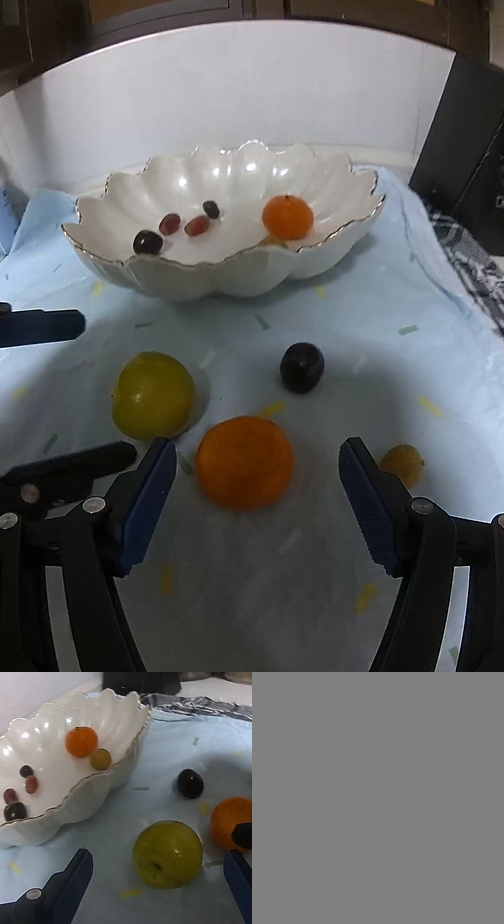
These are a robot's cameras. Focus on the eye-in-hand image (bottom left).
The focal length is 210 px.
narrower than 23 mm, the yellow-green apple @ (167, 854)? no
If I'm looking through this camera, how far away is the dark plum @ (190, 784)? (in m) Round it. ~0.20 m
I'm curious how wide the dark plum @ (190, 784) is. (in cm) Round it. ~3 cm
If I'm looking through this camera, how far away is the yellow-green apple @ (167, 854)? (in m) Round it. ~0.13 m
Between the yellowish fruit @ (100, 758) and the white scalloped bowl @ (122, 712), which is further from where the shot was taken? the white scalloped bowl
